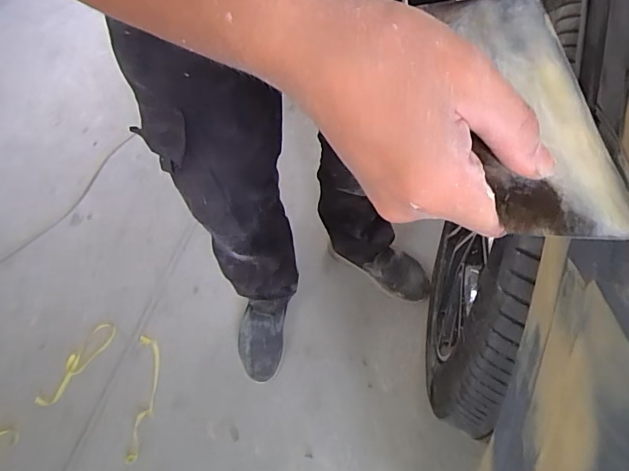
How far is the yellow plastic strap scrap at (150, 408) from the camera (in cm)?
100.1
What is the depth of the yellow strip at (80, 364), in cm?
104.4
